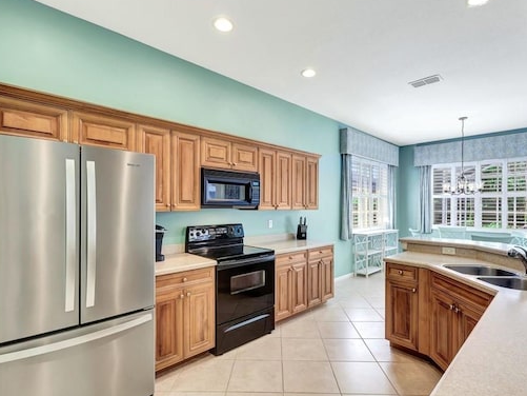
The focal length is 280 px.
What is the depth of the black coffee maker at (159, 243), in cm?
255.1
